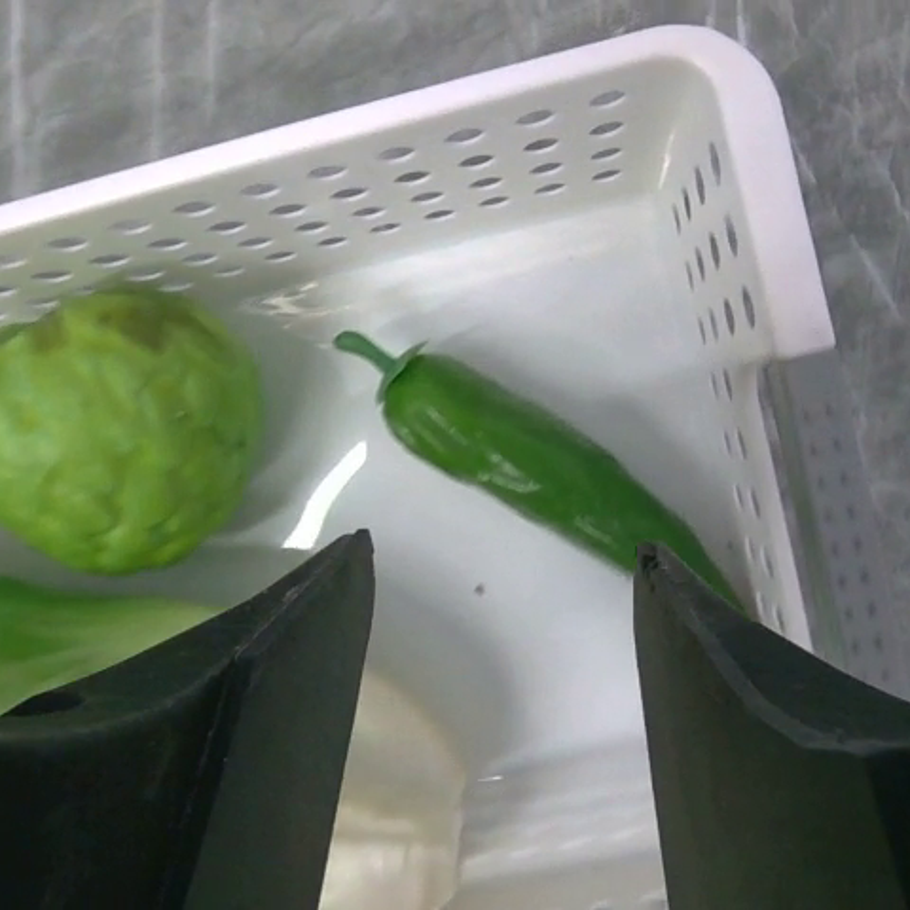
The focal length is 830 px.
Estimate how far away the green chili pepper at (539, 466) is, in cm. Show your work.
Real span ≈ 2.6 cm
Edges: (516, 508), (564, 423)
Span in pixels = sqrt((564 - 516)^2 + (508 - 423)^2) = 98 px
Distance from the camera = focal length * real span / span in pixels = 830 * 2.6 / 98 = 22.0 cm
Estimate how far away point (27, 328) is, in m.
0.182
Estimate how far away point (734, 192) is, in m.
0.155
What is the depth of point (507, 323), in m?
0.235
